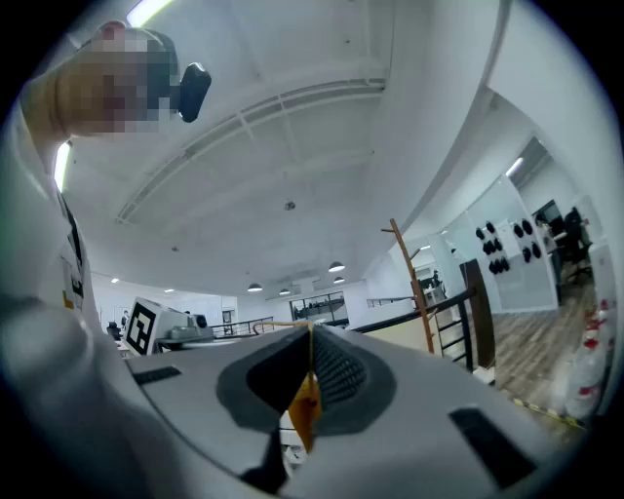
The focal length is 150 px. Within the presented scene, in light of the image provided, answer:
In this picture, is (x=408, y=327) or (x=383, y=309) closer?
(x=408, y=327)

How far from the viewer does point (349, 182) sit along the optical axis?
119.67 inches

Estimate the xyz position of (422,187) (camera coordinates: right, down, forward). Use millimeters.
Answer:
(1288, -757, 1430)

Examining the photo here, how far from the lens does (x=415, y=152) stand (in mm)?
1309

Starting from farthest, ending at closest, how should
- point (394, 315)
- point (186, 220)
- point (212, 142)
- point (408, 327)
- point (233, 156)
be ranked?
point (186, 220) > point (394, 315) > point (233, 156) > point (212, 142) > point (408, 327)

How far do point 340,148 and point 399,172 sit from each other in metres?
1.163

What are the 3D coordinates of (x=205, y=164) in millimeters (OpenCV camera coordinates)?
(-1873, -1516, 1997)

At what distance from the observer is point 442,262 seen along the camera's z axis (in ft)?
10.538

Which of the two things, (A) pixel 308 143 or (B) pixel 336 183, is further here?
(B) pixel 336 183

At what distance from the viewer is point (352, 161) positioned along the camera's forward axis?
8.202 ft

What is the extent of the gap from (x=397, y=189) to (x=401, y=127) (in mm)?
920

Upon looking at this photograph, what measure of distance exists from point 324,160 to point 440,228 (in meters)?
3.654

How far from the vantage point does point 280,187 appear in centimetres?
281.6

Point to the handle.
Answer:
(304, 410)

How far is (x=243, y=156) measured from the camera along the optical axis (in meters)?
2.101

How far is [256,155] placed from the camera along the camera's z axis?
2147mm

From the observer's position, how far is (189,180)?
216.3 cm

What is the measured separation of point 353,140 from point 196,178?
2.965 metres
